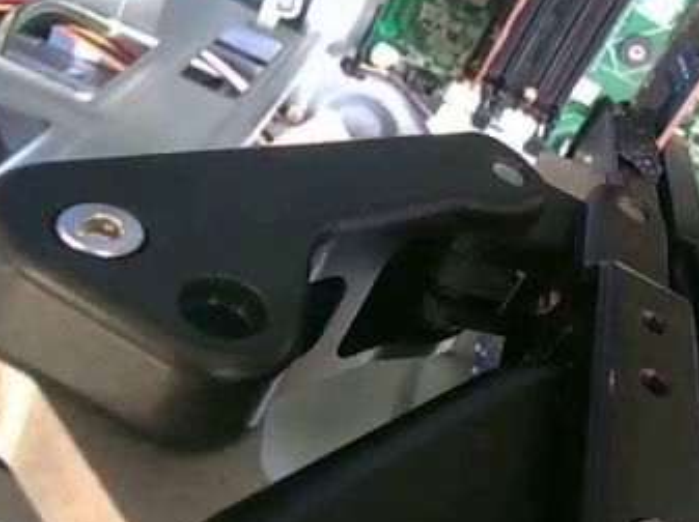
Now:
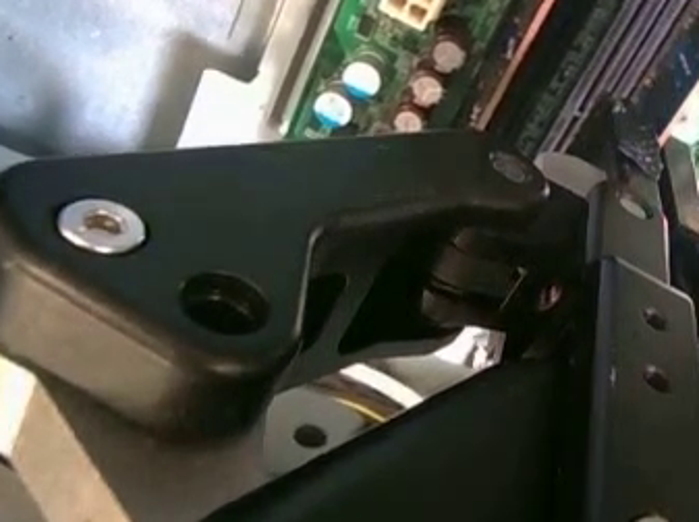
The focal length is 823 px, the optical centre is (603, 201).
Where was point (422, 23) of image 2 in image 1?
out of view
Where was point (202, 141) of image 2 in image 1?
out of view
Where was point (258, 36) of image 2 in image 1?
out of view
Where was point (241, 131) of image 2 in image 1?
out of view
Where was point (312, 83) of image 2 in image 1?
out of view
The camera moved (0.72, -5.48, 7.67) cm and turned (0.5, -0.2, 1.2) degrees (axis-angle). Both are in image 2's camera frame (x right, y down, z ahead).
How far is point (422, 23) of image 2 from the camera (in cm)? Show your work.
Match in image 1: out of view, so can't triangulate
Depth ≈ 16.6 cm
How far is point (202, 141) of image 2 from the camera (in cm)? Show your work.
Match in image 1: out of view, so can't triangulate
Depth ≈ 19.4 cm
